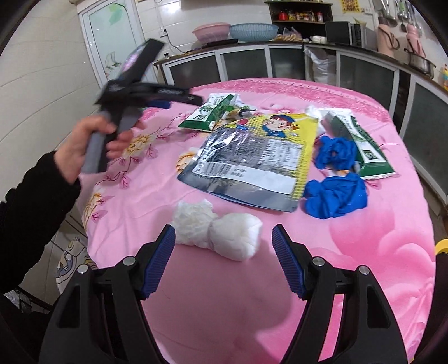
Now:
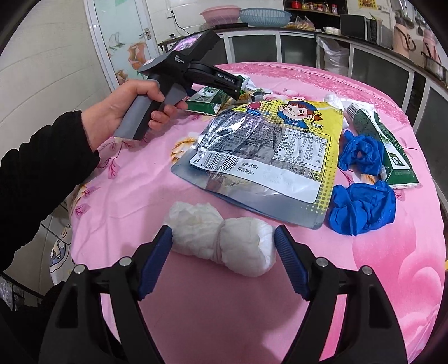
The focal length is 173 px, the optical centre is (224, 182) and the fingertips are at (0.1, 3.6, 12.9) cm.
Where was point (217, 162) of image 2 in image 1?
[215, 169]
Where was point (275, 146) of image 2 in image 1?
[259, 154]
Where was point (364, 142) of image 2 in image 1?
[337, 143]
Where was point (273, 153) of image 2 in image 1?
[258, 159]
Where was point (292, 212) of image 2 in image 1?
[274, 202]
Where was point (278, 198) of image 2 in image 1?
[263, 192]
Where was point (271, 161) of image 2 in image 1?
[256, 165]
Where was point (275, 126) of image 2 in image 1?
[260, 137]
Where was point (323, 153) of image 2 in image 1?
[298, 156]
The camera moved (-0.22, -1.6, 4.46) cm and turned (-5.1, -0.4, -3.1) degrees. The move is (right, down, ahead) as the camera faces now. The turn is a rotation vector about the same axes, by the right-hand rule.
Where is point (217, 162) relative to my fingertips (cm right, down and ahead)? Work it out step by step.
Match in image 1: (215, 169)
Lens distortion: small
Without the rotation = (215, 169) rotated by (5.1, 0.4, 3.1) degrees = (217, 153)
Shift in y = 153 - 162 = -9 px, too small to triangulate
Estimated depth ≈ 18.2 cm
Right of the camera = (x - centre x) · depth / focal length = (217 - 224) · 18.2 / 173 = -0.7 cm
Down from the camera = (y - centre y) · depth / focal length = (162 - 182) · 18.2 / 173 = -2.1 cm
Offset = (right, down, depth) - fingertips = (-0.7, -2.1, 18.2) - (0.1, 3.6, 12.9) = (-0.8, -5.7, 5.3) cm
Is that point where the fingertips would close? no
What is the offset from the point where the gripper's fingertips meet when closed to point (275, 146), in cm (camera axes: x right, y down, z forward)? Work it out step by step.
Match in image 1: (259, 154)
Lens distortion: small
Without the rotation = (259, 154) rotated by (5.1, 0.4, 3.1) degrees = (263, 140)
Shift in x = 263 - 275 = -12 px
Pixels from centre = 263 - 224 = 39 px
Depth = (focal length · move right - pixels from centre · move ahead) / shift = (173 · (-0.22) - 39 · 4.46) / (-12) = (-38.06 - 173.94) / (-12) = -212 / (-12) = 17.7 cm
Right of the camera ≈ 5.5 cm
Down from the camera ≈ -3.8 cm
Offset = (right, down, depth) - fingertips = (5.5, -3.8, 17.7) - (0.1, 3.6, 12.9) = (5.4, -7.4, 4.8) cm
Is that point where the fingertips would close? no
